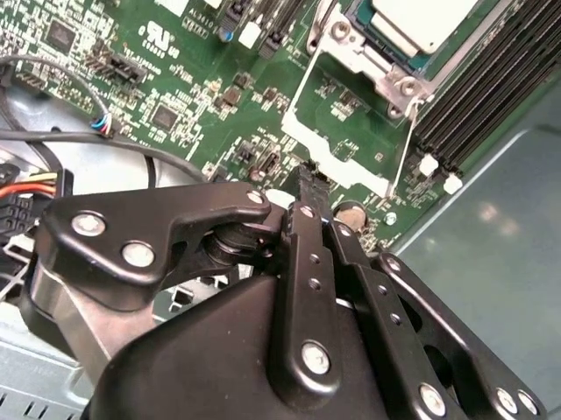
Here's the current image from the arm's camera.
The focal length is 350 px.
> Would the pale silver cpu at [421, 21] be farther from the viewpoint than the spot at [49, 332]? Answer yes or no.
yes
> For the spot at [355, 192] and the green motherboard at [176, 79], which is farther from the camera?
spot at [355, 192]
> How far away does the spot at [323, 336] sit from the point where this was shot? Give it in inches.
2.7
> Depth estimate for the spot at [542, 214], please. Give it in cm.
16.6
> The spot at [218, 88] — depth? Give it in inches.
7.0
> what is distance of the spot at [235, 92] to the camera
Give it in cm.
17.8
